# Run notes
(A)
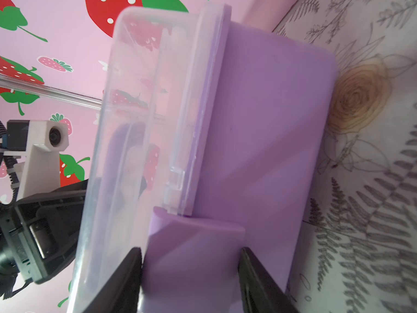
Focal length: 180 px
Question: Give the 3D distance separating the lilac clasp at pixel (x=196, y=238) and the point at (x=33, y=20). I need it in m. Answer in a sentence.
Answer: Measured in 3D, the distance from the lilac clasp at pixel (x=196, y=238) to the point at (x=33, y=20) is 0.506 m.

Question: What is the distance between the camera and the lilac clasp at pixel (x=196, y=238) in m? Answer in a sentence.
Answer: The lilac clasp at pixel (x=196, y=238) is at a depth of 0.085 m.

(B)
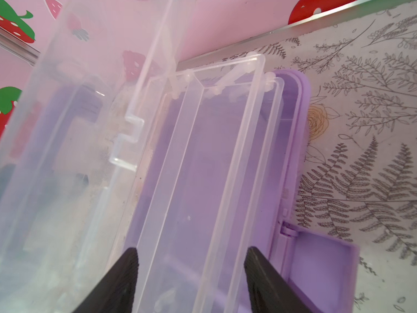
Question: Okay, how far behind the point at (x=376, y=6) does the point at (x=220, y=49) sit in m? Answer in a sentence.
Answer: The depth offset of the point at (x=220, y=49) relative to the point at (x=376, y=6) is 0.123 m.

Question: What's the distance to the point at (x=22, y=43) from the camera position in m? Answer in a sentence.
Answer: Along the camera's viewing axis, the point at (x=22, y=43) is 0.462 m out.

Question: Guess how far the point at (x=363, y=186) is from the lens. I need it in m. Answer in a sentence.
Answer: Relative to the camera, the point at (x=363, y=186) sits at a depth of 0.168 m.

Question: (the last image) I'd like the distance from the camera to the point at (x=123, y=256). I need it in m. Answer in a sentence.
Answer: Along the camera's viewing axis, the point at (x=123, y=256) is 0.081 m out.

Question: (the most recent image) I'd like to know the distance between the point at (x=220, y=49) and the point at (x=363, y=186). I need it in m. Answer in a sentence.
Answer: The straight-line distance between the point at (x=220, y=49) and the point at (x=363, y=186) is 0.286 m.

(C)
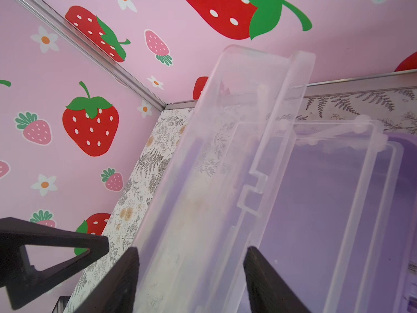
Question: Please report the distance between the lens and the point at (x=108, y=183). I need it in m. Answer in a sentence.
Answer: The image puts the point at (x=108, y=183) at a depth of 0.644 m.

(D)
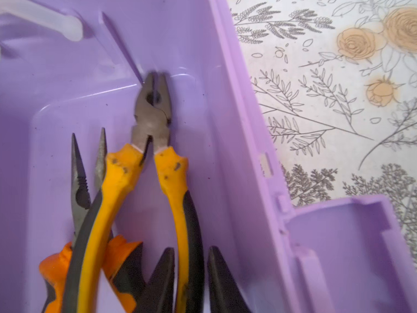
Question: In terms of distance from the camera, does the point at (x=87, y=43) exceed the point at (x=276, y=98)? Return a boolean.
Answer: False

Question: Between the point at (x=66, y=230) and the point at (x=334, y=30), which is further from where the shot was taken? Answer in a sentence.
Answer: Of the point at (x=334, y=30) and the point at (x=66, y=230), the camera is farther from the point at (x=334, y=30).

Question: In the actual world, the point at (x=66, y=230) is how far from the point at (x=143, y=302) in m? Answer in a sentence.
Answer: The distance of the point at (x=66, y=230) from the point at (x=143, y=302) is about 0.096 m.

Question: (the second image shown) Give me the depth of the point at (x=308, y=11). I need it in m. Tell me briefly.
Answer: The depth of the point at (x=308, y=11) is 0.253 m.

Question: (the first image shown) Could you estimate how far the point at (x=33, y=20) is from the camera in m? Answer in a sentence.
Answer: The camera is separated from the point at (x=33, y=20) by 0.327 m.

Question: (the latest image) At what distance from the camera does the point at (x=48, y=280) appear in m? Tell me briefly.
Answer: The point at (x=48, y=280) is at a depth of 0.093 m.

